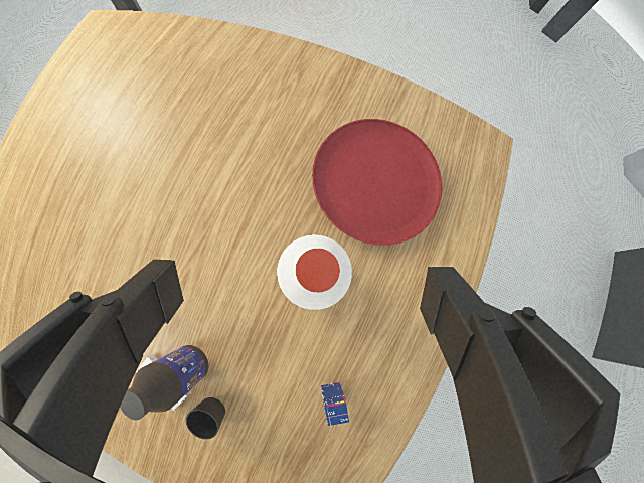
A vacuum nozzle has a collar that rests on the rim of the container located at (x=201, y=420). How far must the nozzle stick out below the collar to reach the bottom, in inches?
2 inches
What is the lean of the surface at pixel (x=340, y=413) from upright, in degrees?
90°
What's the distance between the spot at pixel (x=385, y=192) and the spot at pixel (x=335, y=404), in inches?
11 inches
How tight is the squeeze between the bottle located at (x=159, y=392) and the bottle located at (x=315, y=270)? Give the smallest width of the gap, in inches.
6 inches
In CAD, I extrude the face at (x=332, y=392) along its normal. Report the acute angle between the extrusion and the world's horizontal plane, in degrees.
0°
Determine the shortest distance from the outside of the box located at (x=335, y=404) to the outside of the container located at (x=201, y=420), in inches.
6 inches
